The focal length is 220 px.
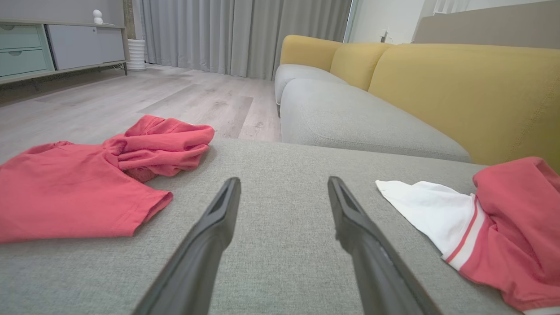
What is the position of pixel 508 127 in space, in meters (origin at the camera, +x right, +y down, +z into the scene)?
(0.685, -0.091, 0.625)

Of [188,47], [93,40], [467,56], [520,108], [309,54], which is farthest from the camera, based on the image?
[188,47]

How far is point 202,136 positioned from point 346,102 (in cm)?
73.3

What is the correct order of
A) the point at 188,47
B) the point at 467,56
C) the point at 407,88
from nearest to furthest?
the point at 467,56 → the point at 407,88 → the point at 188,47

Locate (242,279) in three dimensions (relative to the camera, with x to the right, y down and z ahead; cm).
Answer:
(-2.9, 9.6, 16.9)

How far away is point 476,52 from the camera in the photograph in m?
0.808

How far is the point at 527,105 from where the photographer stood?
1.918 feet

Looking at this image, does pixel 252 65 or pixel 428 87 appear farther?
pixel 252 65

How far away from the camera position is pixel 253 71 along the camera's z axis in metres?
3.604

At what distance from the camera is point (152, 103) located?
1.743 meters

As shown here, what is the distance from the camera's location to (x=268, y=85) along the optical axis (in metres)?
3.170

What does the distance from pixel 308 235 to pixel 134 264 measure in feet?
0.494

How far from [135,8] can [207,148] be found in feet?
12.927

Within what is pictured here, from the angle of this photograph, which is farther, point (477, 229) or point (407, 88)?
point (407, 88)

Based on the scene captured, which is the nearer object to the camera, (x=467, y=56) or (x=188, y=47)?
(x=467, y=56)

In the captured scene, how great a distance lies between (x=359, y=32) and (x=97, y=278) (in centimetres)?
330.9

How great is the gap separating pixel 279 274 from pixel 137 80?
281.5cm

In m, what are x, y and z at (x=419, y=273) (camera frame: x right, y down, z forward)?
(0.125, 0.105, 0.188)

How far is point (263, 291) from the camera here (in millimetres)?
162

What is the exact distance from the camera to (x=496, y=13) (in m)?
1.019

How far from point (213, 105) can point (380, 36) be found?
1777mm

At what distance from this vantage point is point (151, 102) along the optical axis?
5.776 ft

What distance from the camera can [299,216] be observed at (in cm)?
23.7
